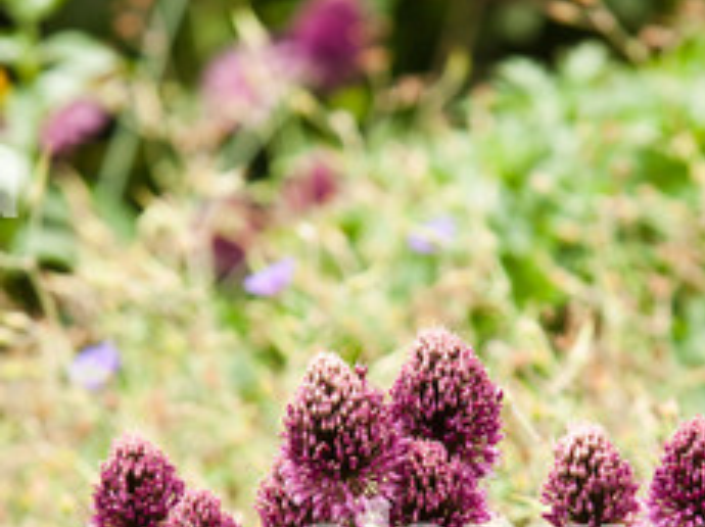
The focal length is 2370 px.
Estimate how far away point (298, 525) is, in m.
0.473
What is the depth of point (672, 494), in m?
0.470
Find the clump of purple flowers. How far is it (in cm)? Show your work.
Position in the image: (338, 439)
Opposite edges: (332, 353), (341, 522)
Size in pixels = √((341 - 332)² + (522 - 353)²) = 169 px
True size ≈ 3.2 cm
Distance = focal length × true size / size in pixels = 2370 × 3.2 / 169 = 44.9 cm
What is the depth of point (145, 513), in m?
0.501
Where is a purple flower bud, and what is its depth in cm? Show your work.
Position in the image: (449, 399)
Opposite edges: (418, 335), (488, 467)
Size in pixels = √((488 - 418)² + (467 - 335)²) = 149 px
True size ≈ 2.9 cm
Distance = focal length × true size / size in pixels = 2370 × 2.9 / 149 = 46.1 cm
